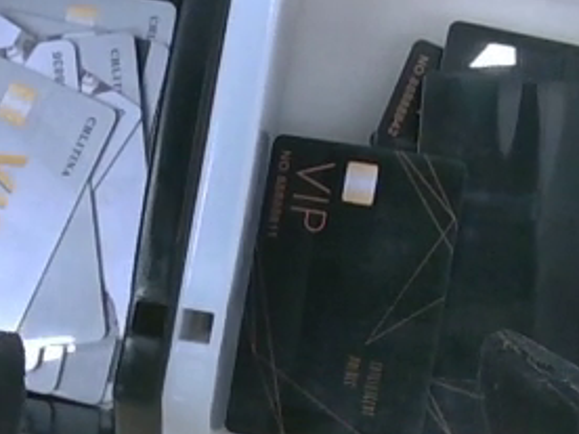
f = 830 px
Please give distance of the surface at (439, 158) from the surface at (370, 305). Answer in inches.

1.8 in

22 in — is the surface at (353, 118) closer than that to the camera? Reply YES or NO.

YES

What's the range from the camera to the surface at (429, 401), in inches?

8.9 in

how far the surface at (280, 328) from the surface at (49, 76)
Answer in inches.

3.8 in

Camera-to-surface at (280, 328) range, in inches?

9.0 in

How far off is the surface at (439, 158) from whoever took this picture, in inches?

9.0 in

